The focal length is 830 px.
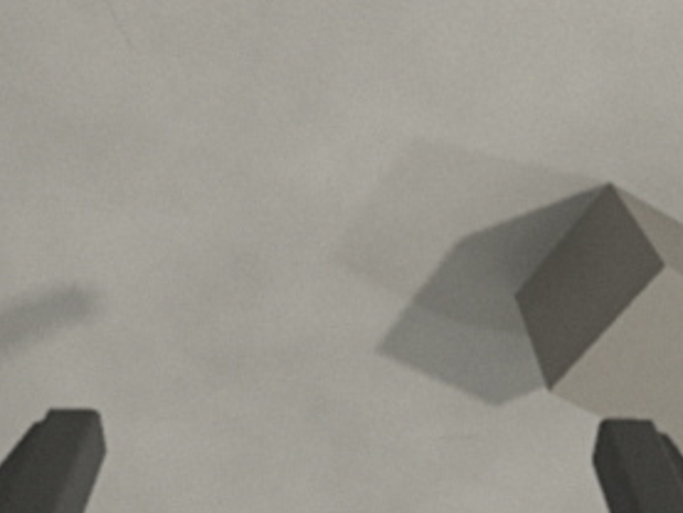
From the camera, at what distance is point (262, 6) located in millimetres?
170

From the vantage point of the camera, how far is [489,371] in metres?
0.221

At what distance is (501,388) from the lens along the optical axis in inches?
8.84

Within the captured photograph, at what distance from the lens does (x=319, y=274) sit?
205 mm

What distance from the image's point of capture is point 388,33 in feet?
0.570

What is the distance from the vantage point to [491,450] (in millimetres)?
236

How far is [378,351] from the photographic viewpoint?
0.713ft

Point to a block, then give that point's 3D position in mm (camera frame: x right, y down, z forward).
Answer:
(649, 319), at (62, 13, 168)

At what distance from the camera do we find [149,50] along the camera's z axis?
0.174 meters
